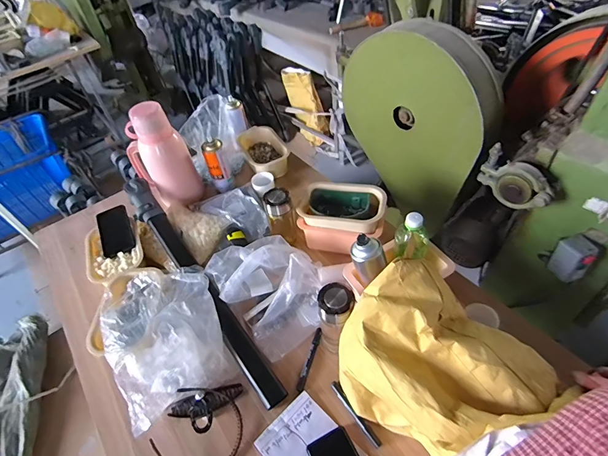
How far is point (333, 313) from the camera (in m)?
0.66
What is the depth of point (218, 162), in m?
1.03
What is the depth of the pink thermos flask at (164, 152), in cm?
100.0
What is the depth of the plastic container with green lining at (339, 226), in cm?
89.3
